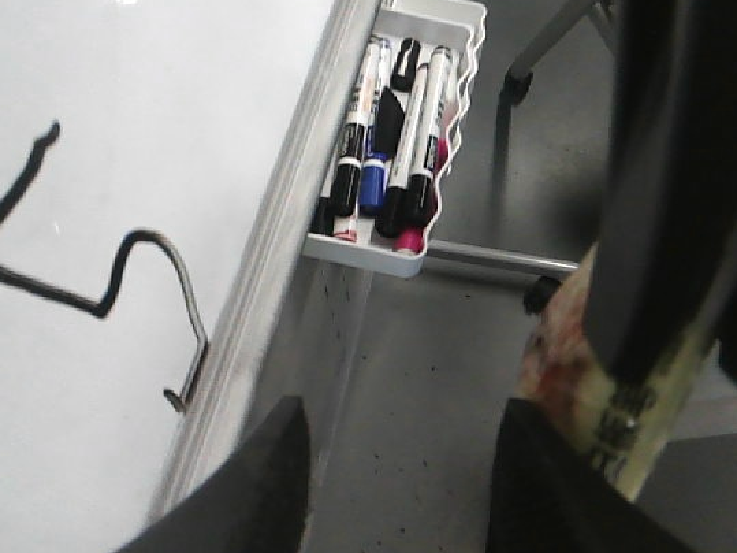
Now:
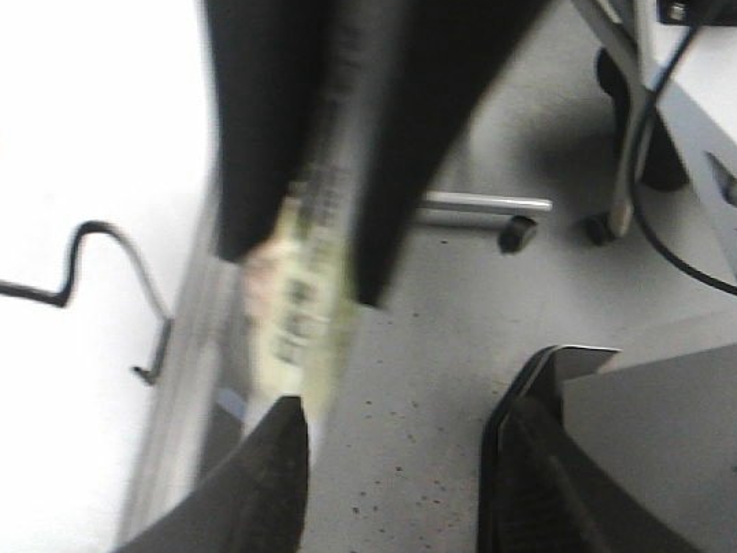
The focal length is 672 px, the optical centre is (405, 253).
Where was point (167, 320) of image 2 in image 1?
[204, 344]
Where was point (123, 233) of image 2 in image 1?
[172, 246]
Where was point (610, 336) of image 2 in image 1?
hidden
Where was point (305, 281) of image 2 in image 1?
moved
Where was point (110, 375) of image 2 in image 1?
[142, 395]
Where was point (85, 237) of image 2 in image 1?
[134, 246]
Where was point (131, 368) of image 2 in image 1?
[164, 392]
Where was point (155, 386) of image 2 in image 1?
[185, 413]
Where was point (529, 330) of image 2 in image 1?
hidden
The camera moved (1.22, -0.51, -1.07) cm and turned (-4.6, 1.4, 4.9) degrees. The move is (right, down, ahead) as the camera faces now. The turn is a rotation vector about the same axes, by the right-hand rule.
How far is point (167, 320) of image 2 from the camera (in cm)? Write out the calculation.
In image 1: (204, 344)
Lens distortion: small
Without the rotation = (204, 344) rotated by (4.6, -1.4, -4.9) degrees = (194, 308)
Disparity in x = 194 - 167 = 27 px
Pixels from centre = 194 - 405 = -211 px
Depth = (focal length * move right - pixels from centre * move ahead) / disparity = (672 * 1.22 - (-211) * (-1.07)) / 27 = (819.84 - 225.77) / 27 = 594.07 / 27 = 22.0 cm
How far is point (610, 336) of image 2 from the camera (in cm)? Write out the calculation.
In image 1: hidden, so can't triangulate
Depth by eye ≈ 110.7 cm
